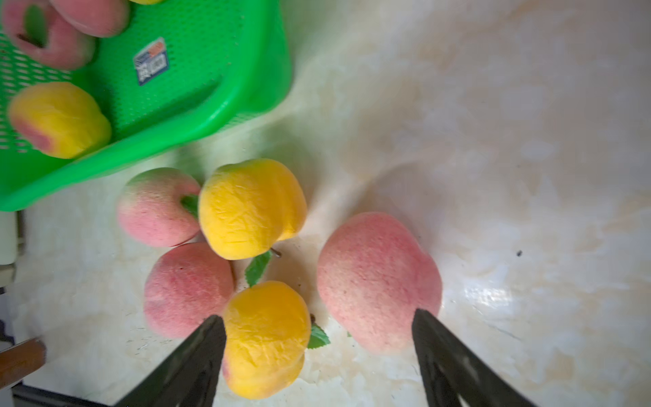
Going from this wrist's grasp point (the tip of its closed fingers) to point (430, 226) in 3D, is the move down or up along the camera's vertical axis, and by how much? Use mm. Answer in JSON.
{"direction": "up", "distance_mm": 29}

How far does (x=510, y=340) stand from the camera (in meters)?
0.162

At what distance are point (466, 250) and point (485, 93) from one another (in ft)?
0.344

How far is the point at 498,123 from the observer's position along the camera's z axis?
0.514 feet

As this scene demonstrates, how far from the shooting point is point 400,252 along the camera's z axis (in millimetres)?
130

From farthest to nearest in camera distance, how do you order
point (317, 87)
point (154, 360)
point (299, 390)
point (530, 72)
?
point (154, 360), point (299, 390), point (317, 87), point (530, 72)

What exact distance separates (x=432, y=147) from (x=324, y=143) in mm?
87

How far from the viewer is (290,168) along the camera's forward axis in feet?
0.704

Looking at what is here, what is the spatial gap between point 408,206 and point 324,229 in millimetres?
73

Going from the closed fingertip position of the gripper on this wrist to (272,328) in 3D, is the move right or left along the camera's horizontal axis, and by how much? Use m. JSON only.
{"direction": "left", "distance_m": 0.033}

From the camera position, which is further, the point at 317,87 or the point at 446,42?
the point at 317,87

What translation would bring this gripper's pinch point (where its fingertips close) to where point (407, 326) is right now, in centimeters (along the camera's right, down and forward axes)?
(4.8, 1.5, 2.8)

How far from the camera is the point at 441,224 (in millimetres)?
173

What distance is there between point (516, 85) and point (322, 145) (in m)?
0.141

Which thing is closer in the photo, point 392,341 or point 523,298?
point 392,341

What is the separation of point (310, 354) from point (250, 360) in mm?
88

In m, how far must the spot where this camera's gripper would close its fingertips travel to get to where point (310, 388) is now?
0.179

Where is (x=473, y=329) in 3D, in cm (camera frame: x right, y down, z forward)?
(11.6, 9.3, 16.9)

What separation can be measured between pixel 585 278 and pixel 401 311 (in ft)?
0.419

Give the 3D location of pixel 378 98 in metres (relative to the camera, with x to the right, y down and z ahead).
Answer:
(0.049, -0.073, 0.183)

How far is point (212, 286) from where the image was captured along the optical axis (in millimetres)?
210

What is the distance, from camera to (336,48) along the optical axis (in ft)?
0.628

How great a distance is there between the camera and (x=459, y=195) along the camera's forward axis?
168 millimetres

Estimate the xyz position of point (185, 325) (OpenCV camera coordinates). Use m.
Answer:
(-0.114, 0.104, 0.197)

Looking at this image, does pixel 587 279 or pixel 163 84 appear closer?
pixel 587 279

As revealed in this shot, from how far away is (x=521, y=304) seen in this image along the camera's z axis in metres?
0.158

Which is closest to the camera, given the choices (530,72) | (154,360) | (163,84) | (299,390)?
(530,72)
